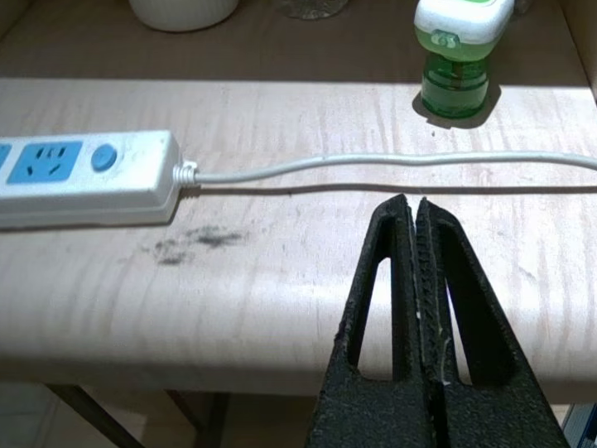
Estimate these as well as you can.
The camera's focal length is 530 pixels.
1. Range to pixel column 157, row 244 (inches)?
13.3 inches
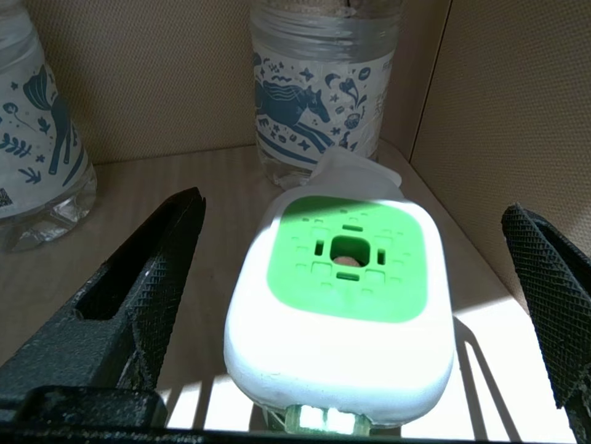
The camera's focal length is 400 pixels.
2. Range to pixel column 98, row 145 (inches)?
9.4 inches
